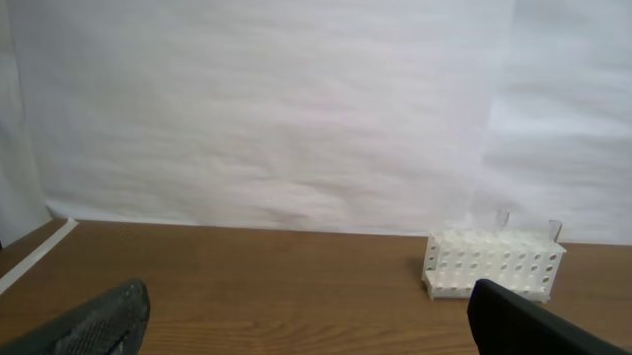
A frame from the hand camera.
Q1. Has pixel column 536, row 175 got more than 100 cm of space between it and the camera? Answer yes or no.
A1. no

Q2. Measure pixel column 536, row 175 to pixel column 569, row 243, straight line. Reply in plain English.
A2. From pixel column 536, row 175 to pixel column 569, row 243 it is 17.3 cm.

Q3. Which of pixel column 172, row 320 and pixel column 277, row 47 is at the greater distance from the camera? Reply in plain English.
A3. Between pixel column 277, row 47 and pixel column 172, row 320, the one that lies farther from the camera is pixel column 277, row 47.

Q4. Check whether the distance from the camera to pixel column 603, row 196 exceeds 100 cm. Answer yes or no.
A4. no

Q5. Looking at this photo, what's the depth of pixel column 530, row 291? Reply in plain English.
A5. In camera coordinates, pixel column 530, row 291 has a depth of 49.6 cm.

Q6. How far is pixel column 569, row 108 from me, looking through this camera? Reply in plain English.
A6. The distance from the camera to pixel column 569, row 108 is 59.0 cm.

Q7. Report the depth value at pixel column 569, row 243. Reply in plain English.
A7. The camera sees pixel column 569, row 243 at a depth of 67.6 cm.

